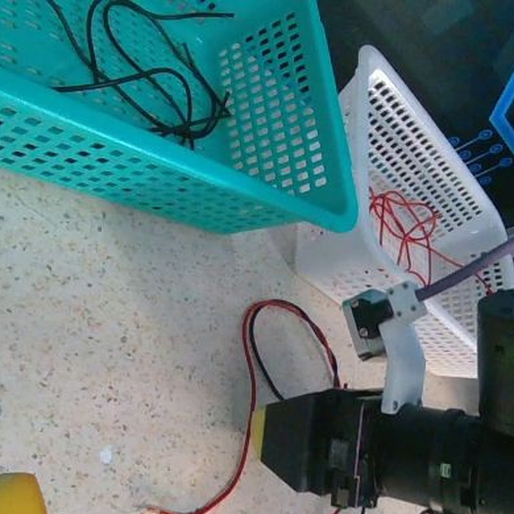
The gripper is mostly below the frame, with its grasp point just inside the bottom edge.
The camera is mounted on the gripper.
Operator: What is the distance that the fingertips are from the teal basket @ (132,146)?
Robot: 19.0 cm
